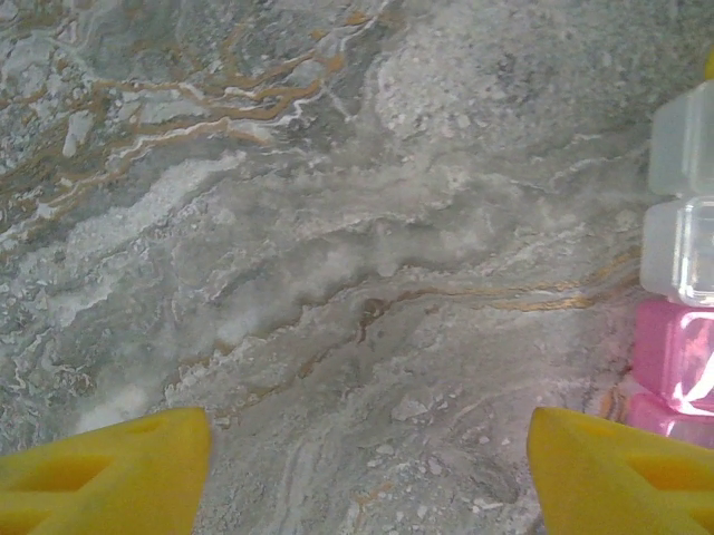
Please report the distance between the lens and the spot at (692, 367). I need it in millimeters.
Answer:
About 112 millimeters from the camera.
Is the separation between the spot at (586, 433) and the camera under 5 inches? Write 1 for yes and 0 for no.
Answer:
1
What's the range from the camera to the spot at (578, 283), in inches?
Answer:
It's roughly 5.3 inches from the lens.
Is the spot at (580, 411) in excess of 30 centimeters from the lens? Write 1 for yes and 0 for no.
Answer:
0
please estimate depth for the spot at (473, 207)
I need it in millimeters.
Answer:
It's about 136 millimeters away.
